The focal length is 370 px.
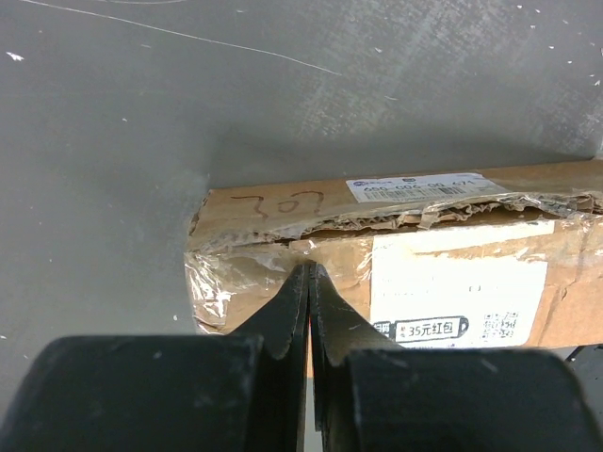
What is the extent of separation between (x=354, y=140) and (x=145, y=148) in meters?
0.11

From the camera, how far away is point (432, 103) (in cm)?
19.6

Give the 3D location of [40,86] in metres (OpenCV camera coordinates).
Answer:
(-0.127, -0.067, 0.174)

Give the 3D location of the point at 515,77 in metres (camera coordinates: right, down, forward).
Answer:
(0.112, -0.079, 0.194)

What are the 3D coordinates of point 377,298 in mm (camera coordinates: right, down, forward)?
(29, 29, 150)

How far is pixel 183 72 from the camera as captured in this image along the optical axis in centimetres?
17.8

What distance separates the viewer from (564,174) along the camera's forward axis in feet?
0.63

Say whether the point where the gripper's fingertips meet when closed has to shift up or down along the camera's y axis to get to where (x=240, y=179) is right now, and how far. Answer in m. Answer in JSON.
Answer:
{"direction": "up", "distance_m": 0.045}

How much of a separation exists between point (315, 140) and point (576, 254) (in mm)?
130

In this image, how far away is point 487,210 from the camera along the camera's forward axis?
0.488 ft

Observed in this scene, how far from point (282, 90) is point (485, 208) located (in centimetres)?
11.1

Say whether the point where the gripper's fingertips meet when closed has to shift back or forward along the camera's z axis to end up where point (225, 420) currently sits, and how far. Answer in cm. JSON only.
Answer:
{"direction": "back", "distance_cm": 11.8}

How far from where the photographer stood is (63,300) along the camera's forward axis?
0.729ft

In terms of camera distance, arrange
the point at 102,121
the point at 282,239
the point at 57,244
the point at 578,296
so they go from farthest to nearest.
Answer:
1. the point at 57,244
2. the point at 102,121
3. the point at 578,296
4. the point at 282,239

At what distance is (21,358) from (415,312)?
25.0cm

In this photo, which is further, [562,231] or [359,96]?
[359,96]

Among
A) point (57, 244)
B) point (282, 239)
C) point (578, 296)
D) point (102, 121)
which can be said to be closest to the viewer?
point (282, 239)

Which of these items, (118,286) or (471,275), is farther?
(118,286)

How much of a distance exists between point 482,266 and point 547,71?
4.86 inches

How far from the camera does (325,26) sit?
0.577 feet

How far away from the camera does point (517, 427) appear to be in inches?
1.14

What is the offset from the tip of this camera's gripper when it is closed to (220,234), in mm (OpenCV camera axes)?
(-34, -16, -6)

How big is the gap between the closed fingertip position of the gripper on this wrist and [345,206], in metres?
0.03

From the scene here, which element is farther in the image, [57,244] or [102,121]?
[57,244]

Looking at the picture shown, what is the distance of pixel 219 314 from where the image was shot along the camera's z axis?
14.5 centimetres

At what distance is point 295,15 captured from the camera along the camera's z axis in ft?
0.57

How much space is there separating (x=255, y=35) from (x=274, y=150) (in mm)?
56
